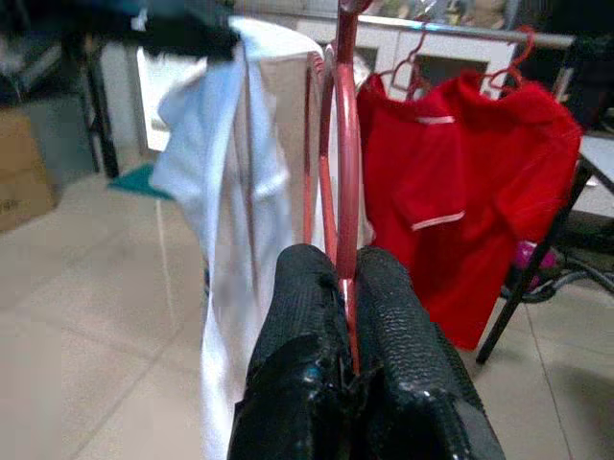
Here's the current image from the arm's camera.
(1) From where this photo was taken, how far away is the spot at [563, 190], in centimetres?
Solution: Around 65.9 centimetres.
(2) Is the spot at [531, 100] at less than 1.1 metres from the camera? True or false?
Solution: True.
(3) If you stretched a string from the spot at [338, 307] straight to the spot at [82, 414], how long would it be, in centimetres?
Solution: Around 111.3 centimetres.
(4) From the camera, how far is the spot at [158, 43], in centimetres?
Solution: Around 19.3 centimetres.
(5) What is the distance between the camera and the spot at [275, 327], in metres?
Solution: Around 0.066 metres.
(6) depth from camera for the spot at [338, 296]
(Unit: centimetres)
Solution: Around 7.3 centimetres.
